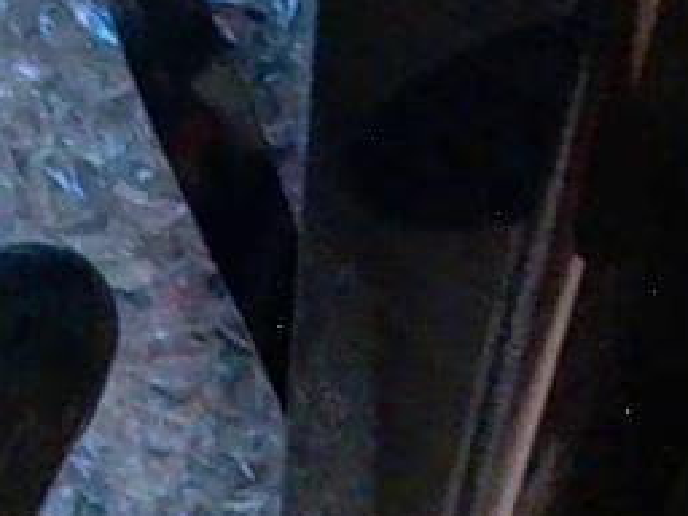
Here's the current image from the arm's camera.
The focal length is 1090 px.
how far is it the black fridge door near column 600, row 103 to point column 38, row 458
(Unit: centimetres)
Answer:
About 5.1 cm.
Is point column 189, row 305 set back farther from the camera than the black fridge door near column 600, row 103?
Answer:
Yep.
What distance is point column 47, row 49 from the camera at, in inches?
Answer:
About 4.6 in.
